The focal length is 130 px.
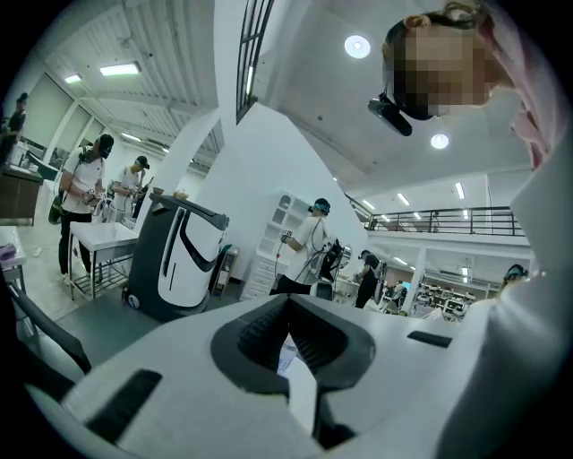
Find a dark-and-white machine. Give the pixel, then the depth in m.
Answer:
(175, 260), 0.820 m

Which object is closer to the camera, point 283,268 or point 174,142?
point 174,142

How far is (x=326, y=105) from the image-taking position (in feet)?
11.671

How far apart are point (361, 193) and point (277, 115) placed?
20.390 ft

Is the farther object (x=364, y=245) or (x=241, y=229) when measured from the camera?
(x=364, y=245)

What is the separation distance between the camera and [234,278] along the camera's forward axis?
2198 mm

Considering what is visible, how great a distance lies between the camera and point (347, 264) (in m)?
3.003

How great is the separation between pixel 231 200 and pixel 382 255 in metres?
6.599

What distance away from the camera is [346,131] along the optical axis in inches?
167.76

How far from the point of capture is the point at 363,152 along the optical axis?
190.63 inches

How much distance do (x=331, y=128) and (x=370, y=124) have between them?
1.494 meters

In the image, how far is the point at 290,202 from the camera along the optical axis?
7.549 feet

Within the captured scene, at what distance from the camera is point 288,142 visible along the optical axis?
248.6cm

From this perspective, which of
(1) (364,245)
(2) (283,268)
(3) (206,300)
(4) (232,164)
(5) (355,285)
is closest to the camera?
(3) (206,300)

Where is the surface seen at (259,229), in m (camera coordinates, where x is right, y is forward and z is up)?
(-0.462, 2.296, -0.036)

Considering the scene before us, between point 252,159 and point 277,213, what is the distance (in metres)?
1.131

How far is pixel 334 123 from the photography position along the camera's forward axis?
4.156m

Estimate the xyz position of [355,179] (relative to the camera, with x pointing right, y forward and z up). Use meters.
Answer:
(3.817, 6.664, 2.632)
